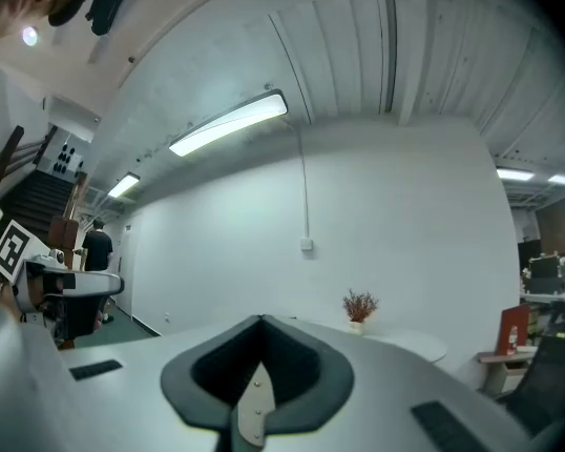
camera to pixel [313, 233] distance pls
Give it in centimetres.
About 128 cm from the camera.
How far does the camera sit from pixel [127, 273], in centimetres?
About 214 cm from the camera.
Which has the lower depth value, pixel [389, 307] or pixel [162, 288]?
Closer: pixel [389, 307]
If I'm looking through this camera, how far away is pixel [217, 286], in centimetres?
Estimated at 143 cm.
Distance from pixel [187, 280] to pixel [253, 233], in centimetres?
Estimated: 101 cm.
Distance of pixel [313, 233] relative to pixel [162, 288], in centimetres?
approx 209 cm
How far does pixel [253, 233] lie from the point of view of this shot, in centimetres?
Somewhere near 146 cm.
